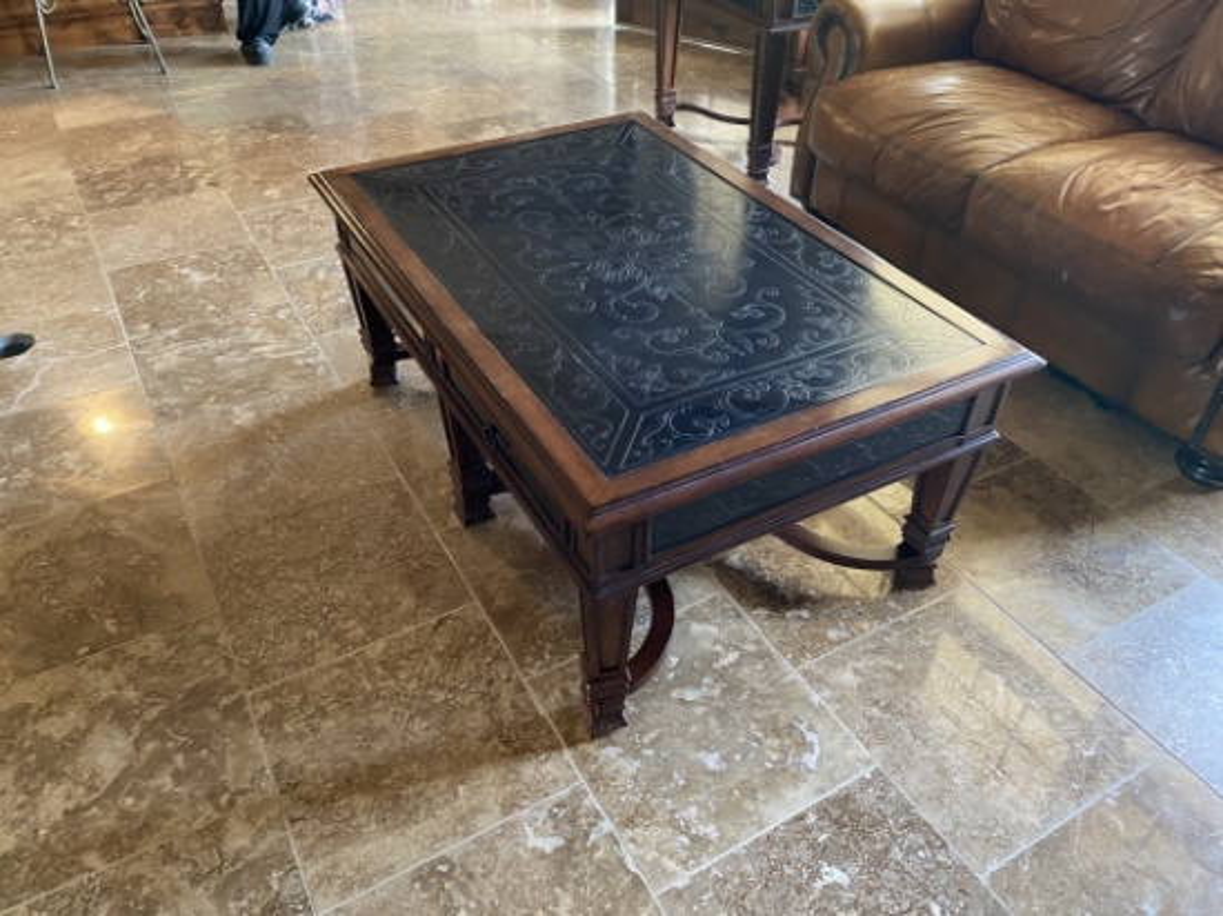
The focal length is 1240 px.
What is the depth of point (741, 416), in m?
1.567
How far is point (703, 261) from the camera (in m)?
1.873
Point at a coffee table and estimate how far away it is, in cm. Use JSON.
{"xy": [659, 361], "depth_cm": 165.7}
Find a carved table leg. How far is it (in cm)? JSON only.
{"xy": [614, 652], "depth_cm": 168.1}
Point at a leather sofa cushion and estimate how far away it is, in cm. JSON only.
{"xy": [946, 130], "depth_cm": 244.2}
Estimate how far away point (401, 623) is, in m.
1.934
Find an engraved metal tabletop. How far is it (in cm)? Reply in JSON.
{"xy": [652, 292], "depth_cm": 179.6}
